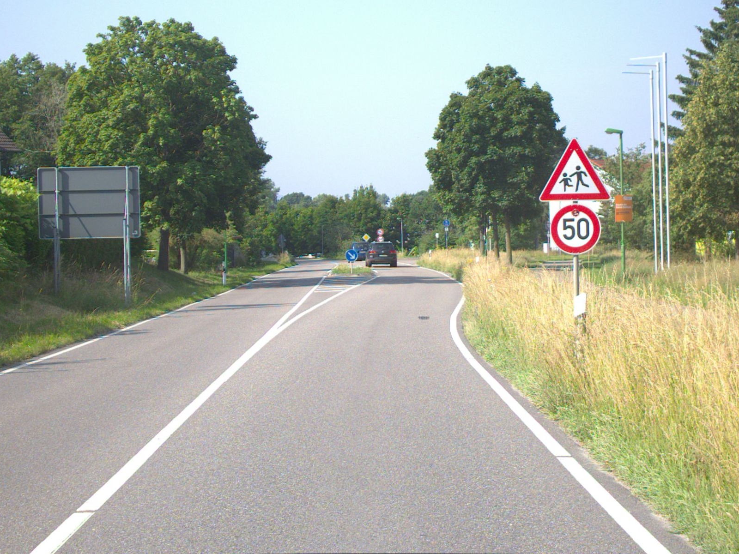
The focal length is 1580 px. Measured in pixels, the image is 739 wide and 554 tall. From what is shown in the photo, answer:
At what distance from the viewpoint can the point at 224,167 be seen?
6186 cm

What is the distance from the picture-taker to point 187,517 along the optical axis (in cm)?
878

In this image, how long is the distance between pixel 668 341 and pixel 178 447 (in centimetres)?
391

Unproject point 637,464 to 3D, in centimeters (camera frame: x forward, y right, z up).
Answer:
(1034, 175, -122)

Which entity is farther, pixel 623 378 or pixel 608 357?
pixel 608 357

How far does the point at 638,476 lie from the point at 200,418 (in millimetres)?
4761

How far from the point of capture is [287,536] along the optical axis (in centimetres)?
839

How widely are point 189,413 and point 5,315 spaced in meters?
15.4

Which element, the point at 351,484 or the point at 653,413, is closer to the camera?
the point at 351,484

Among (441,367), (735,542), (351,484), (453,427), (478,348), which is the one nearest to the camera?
(735,542)

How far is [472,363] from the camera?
1991cm

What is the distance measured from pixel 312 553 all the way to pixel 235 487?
2.23 m

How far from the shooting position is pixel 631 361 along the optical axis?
1262 cm

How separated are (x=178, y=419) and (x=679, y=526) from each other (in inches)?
240

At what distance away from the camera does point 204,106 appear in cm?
6540

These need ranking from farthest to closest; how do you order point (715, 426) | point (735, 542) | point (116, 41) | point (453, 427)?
point (116, 41)
point (453, 427)
point (715, 426)
point (735, 542)

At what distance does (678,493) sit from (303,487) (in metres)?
2.34

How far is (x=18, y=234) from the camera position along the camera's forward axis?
1458 inches

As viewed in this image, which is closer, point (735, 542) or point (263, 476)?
point (735, 542)

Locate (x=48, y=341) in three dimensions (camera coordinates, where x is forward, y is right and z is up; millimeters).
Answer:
(24400, -4943, -991)

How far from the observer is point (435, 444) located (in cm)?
1207

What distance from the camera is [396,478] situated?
33.7ft

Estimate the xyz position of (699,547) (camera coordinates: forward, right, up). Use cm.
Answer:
(805, 168, -137)
